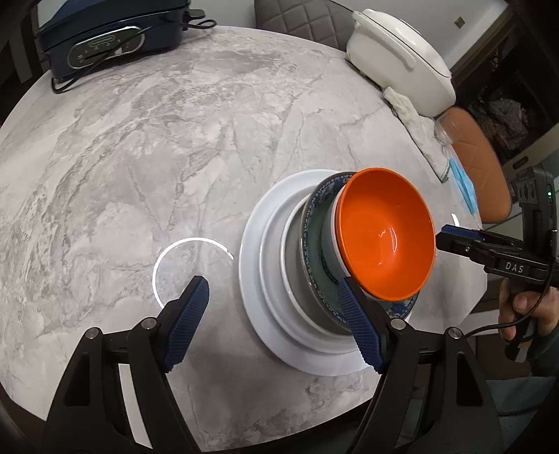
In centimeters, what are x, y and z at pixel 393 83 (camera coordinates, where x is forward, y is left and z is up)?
(37.8, -29.0, 33.8)

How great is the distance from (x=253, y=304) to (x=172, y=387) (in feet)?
0.378

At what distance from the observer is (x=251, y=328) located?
0.180m

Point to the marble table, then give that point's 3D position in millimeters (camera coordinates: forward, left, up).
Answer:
[139, 157], at (201, 149, 75)

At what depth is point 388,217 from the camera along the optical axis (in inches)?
7.67

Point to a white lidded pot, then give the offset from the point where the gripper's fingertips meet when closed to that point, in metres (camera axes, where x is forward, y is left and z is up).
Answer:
(401, 59), offset (0.180, -0.288, 0.404)

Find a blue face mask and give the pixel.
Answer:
[464, 184]

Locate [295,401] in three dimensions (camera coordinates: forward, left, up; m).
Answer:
(0.163, -0.023, -0.178)

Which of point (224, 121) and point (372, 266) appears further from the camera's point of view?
point (224, 121)

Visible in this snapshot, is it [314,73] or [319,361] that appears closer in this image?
[319,361]

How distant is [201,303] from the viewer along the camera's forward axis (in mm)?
108

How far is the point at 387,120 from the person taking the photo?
1.259 feet

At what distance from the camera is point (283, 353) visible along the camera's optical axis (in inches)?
6.24

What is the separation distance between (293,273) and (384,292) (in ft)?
0.257

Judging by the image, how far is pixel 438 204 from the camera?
34.1 centimetres

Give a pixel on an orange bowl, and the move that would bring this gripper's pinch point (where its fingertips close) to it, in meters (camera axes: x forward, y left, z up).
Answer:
(384,238), offset (0.062, -0.110, 0.021)

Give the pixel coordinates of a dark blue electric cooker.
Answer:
[111,38]

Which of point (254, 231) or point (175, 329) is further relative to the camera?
point (254, 231)

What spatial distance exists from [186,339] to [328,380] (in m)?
0.178

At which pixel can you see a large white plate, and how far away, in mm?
(254,265), 176 mm

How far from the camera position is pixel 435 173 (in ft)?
1.244

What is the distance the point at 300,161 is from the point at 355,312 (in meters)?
0.206

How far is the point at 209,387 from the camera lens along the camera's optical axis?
0.487ft
